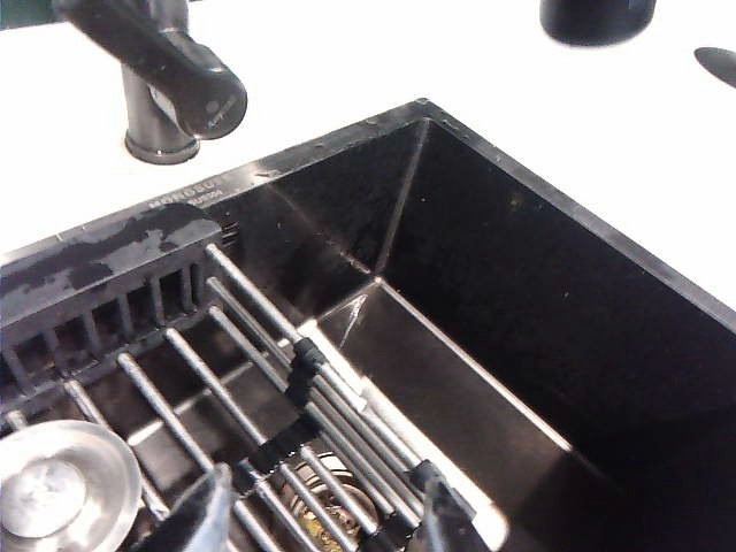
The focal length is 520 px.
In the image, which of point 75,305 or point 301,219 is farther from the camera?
point 301,219

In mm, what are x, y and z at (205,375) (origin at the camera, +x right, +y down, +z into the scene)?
(-110, 63, 334)

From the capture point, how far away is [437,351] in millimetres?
554

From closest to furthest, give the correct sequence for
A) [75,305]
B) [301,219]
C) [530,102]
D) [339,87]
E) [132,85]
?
1. [75,305]
2. [132,85]
3. [301,219]
4. [339,87]
5. [530,102]

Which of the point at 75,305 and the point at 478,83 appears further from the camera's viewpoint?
the point at 478,83

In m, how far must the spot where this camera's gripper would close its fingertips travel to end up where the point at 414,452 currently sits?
0.180

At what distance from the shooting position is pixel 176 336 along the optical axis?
1.137 feet

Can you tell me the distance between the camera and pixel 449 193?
48.3 cm

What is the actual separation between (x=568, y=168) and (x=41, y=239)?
40.8 cm

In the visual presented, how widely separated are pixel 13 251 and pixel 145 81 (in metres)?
0.120

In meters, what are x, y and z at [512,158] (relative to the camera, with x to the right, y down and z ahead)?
(0.116, -0.103, 0.452)

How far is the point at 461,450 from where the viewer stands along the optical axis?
48.7 cm

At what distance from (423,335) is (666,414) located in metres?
0.235

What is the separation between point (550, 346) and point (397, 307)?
17.3 cm

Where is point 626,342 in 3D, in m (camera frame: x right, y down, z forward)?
(0.202, 0.053, 0.426)

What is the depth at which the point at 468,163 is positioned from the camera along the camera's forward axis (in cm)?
45.7

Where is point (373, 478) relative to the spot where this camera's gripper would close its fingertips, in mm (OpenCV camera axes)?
(7, 77, 203)

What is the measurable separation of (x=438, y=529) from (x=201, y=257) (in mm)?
274

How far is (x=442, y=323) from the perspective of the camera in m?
0.561

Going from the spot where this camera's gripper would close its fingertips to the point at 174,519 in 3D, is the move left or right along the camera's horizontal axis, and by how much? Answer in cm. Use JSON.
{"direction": "left", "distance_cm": 2.2}

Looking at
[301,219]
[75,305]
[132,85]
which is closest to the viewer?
[75,305]

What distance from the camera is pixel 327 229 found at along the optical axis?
459 millimetres

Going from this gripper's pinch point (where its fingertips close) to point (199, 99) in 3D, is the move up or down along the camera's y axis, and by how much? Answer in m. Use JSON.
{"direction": "up", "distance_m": 0.131}

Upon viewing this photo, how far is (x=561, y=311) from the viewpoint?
0.456 metres

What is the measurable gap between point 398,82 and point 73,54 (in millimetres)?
279

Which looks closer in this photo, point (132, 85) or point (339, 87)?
point (132, 85)

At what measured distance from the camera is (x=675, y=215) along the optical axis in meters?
0.456
